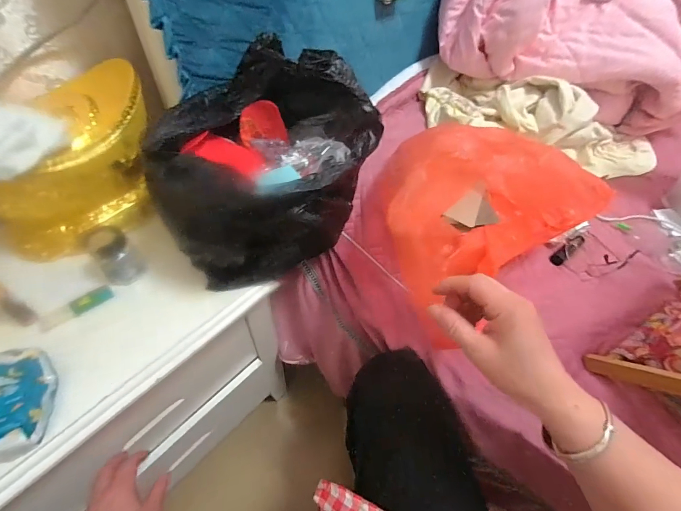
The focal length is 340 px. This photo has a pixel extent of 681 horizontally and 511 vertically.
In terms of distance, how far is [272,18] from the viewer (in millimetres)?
494

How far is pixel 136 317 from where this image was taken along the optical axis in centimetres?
46.2

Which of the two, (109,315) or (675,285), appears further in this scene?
(675,285)

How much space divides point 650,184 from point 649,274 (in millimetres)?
259

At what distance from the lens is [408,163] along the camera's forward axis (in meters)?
0.51

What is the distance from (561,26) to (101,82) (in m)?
0.85

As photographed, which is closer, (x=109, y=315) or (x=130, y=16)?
(x=109, y=315)

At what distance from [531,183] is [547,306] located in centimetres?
19.2

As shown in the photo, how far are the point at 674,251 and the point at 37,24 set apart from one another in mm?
1057

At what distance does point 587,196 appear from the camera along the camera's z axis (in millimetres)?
475

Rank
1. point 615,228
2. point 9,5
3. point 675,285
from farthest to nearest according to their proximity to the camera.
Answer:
point 615,228 > point 675,285 > point 9,5

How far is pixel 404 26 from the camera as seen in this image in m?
0.71

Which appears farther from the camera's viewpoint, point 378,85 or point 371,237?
point 378,85

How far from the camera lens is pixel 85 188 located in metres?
0.48

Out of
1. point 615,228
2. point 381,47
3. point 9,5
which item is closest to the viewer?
point 9,5

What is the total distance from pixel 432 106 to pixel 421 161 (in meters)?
0.32

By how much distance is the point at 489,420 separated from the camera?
0.45 m

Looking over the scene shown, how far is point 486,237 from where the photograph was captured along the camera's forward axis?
0.48 metres

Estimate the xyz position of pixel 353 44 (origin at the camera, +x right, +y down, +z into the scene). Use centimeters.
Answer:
(2.4, -39.2, 62.7)

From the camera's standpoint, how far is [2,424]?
32.6cm

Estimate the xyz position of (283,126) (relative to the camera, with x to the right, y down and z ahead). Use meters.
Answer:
(-0.089, -0.202, 0.528)

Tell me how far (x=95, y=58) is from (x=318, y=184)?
1.538ft

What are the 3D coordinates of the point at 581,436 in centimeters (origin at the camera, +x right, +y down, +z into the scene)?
(18.5, 13.9, 25.9)
